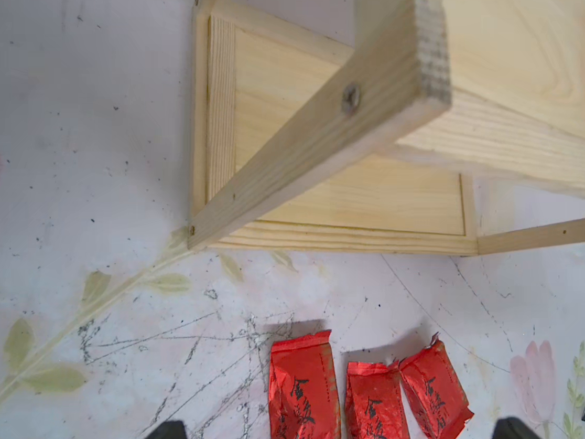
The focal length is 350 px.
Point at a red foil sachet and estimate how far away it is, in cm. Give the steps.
Location: (376, 417)
Edges: (349, 435), (407, 428)
Apparent span = √((407 - 349)² + (435 - 428)²) = 58 px
Real span ≈ 5.0 cm
Distance = focal length · real span / apparent span = 350 · 5.0 / 58 = 30.2 cm
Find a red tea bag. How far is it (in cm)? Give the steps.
Location: (302, 375)
Edges: (270, 417), (339, 410)
Apparent span = √((339 - 270)² + (417 - 410)²) = 69 px
Real span ≈ 5.4 cm
Distance = focal length · real span / apparent span = 350 · 5.4 / 69 = 27.4 cm
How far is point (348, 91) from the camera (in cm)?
8.2
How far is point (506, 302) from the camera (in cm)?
45.1
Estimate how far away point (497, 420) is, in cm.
41.2
